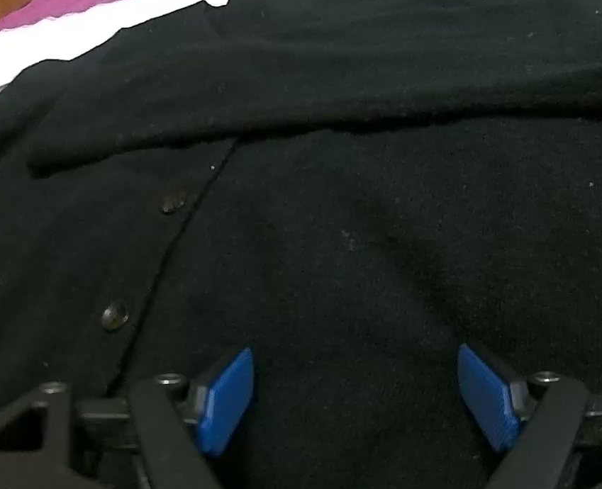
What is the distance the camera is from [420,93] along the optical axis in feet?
0.714

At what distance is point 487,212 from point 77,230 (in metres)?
0.177

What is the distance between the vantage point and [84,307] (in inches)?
7.71

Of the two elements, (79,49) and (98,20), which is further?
(98,20)

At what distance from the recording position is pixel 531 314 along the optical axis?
0.467 ft

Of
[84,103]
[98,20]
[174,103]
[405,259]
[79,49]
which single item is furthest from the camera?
[98,20]

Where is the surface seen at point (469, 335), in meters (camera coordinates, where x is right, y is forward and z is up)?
(0.048, 0.144, -0.026)

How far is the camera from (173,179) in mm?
233

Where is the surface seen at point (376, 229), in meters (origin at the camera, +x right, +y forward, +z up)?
(0.026, 0.181, 0.005)

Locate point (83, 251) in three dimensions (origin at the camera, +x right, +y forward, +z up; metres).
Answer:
(-0.096, 0.218, -0.003)

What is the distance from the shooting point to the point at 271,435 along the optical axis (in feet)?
0.460

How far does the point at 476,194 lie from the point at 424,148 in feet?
0.112

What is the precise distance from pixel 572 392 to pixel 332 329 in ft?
0.279

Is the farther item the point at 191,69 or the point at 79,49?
the point at 79,49

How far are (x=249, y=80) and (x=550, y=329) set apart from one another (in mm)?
192

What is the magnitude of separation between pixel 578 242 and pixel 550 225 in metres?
0.012

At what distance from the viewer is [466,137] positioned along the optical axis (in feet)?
0.657

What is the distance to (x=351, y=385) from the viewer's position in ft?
0.473

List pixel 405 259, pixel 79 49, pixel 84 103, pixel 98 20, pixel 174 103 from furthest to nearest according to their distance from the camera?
1. pixel 98 20
2. pixel 79 49
3. pixel 84 103
4. pixel 174 103
5. pixel 405 259

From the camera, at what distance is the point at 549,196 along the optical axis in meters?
0.168

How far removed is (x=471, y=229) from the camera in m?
0.169

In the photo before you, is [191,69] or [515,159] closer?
[515,159]

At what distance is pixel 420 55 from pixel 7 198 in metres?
0.249
